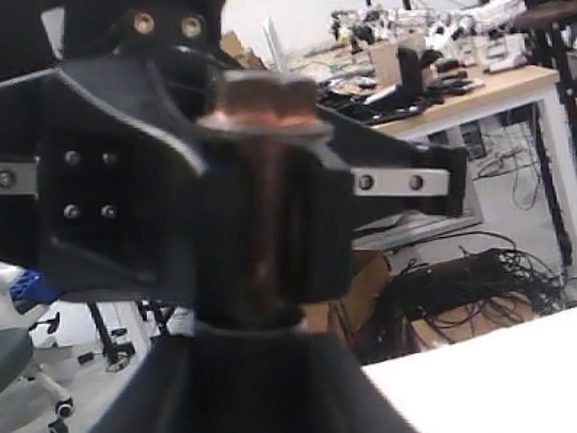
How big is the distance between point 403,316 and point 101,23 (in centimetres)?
188.8

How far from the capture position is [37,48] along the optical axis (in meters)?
0.232

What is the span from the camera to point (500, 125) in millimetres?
3450

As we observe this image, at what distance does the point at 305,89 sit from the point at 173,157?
29 millimetres

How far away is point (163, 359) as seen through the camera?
0.339 feet

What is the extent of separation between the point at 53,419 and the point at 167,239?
8.277 feet

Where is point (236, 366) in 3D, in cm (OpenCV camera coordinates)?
(-0.8, 2.2, 10.5)

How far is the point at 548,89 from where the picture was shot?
1677mm

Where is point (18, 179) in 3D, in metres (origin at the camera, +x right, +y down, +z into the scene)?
(-0.064, -0.009, 0.166)

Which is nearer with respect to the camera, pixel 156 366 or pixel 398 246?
pixel 156 366

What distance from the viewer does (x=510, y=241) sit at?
8.426ft

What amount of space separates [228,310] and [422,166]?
11.2 centimetres

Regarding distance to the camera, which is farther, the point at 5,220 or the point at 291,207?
the point at 5,220

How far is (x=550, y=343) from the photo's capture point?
2.128ft

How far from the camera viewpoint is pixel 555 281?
6.514ft

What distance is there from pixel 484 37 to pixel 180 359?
1920 millimetres

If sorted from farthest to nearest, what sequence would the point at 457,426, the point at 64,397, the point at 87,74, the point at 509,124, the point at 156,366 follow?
the point at 509,124, the point at 64,397, the point at 457,426, the point at 87,74, the point at 156,366

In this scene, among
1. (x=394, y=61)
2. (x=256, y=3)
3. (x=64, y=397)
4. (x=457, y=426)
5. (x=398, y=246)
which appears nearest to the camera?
(x=457, y=426)

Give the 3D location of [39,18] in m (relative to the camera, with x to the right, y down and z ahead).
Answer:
(-0.082, -0.066, 0.230)

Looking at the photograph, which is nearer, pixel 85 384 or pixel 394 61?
pixel 394 61

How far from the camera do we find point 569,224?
6.263 feet

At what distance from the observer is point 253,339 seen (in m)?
0.104

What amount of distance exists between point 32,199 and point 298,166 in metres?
0.092
